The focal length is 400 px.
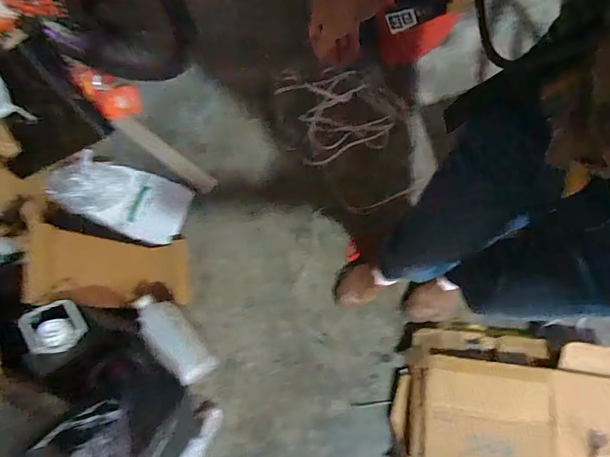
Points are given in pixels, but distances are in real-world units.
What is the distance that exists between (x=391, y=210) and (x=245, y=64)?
66.9 centimetres

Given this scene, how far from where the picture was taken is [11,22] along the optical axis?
42.64 inches

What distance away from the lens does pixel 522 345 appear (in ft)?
3.441

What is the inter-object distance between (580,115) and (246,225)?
94.7 centimetres

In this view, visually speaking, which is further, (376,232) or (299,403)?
(376,232)

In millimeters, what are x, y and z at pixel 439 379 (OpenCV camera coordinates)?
(331, 370, 986)

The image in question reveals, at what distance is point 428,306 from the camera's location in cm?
107.6

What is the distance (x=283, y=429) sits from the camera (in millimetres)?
1021

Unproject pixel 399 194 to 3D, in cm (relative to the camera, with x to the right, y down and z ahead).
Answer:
(27.6, -10.0, 118.1)

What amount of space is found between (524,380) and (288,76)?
1.099m

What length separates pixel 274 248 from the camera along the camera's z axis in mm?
1172

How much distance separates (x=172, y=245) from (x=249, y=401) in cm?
46.8

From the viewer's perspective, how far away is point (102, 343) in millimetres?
831

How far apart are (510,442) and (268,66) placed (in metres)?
1.242

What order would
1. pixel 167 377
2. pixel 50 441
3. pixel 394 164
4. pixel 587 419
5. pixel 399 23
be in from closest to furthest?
pixel 399 23 → pixel 50 441 → pixel 167 377 → pixel 587 419 → pixel 394 164

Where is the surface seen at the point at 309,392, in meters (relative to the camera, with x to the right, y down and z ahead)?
(0.011, 0.429, 1.052)

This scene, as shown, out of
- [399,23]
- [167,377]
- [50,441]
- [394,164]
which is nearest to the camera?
[399,23]

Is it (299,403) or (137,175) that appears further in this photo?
(137,175)

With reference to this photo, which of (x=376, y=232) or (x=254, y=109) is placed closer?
(x=376, y=232)

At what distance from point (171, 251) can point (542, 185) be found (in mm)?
907

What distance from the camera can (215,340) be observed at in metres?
1.060

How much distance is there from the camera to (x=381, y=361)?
106.2 centimetres

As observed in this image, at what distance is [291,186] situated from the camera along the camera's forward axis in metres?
1.318
